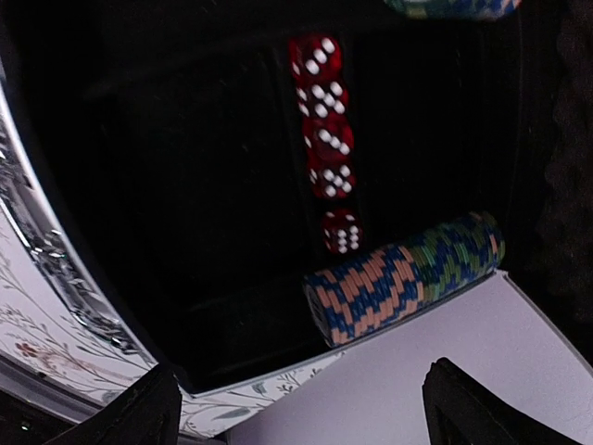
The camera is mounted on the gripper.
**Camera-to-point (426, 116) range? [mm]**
130

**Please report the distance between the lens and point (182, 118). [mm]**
106

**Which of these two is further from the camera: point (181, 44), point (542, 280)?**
point (542, 280)

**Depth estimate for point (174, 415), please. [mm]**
86

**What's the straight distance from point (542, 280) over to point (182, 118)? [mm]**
204

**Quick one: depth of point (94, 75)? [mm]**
81

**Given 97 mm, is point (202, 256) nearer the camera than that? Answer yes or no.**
no

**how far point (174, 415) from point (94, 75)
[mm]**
115

